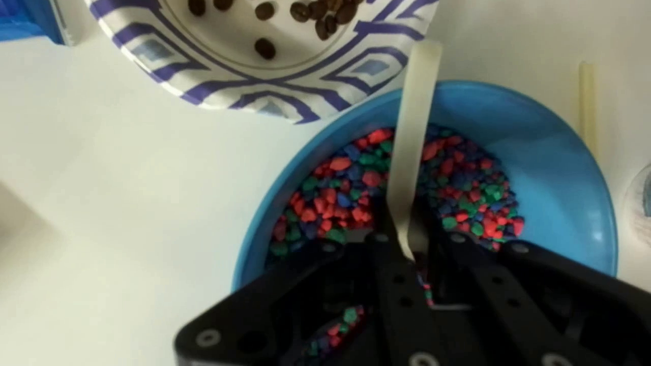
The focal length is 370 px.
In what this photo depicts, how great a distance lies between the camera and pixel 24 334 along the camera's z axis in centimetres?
17.5

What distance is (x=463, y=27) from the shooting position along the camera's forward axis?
20.7cm

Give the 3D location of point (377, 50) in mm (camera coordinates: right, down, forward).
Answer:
(22, -60, 167)

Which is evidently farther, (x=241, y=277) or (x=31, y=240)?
(x=31, y=240)

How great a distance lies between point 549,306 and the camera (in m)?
0.110

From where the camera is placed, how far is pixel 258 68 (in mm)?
179

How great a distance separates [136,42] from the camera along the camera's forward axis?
0.136 metres

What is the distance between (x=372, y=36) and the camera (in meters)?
0.175

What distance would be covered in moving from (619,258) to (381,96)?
0.243 m

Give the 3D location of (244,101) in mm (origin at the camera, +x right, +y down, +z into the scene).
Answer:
(-33, -33, 148)

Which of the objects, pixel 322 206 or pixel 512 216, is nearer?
pixel 322 206

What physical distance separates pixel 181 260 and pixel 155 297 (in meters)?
0.023

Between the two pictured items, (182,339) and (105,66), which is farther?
(105,66)

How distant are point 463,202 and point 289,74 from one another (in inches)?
4.13

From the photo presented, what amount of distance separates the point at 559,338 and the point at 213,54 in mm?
166

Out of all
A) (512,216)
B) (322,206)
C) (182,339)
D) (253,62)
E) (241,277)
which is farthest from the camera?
(512,216)

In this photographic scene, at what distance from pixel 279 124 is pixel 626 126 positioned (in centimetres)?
22.9

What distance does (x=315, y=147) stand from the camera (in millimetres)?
129

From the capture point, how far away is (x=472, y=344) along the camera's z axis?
0.277 ft

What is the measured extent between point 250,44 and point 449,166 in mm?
111

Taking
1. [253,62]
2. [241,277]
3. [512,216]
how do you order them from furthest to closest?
[512,216], [253,62], [241,277]

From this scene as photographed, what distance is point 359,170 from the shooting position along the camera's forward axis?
160 mm

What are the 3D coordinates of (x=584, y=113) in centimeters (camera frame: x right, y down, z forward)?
(15.9, -4.5, 23.2)
